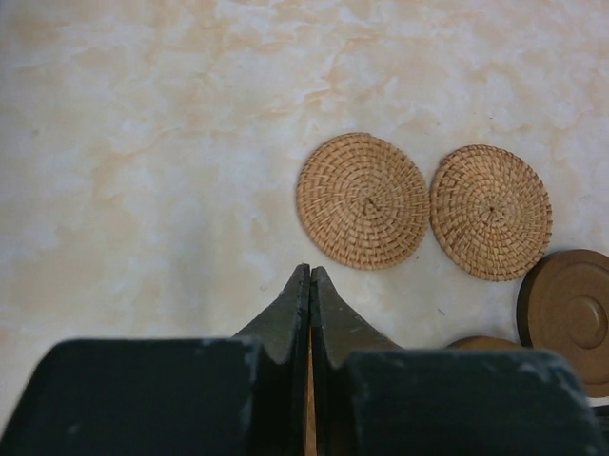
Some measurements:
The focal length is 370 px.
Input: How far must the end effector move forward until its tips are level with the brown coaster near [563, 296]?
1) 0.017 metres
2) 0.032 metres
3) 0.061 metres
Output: 3)
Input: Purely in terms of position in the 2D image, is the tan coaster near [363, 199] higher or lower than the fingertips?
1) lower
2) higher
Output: 2)
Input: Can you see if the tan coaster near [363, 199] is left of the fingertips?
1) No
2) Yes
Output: 1)
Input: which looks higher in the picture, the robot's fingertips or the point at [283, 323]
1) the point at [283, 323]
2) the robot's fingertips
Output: 2)
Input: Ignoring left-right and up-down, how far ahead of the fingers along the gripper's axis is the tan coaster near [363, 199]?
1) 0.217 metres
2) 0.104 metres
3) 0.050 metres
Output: 2)
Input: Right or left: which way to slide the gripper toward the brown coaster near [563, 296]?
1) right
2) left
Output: 1)
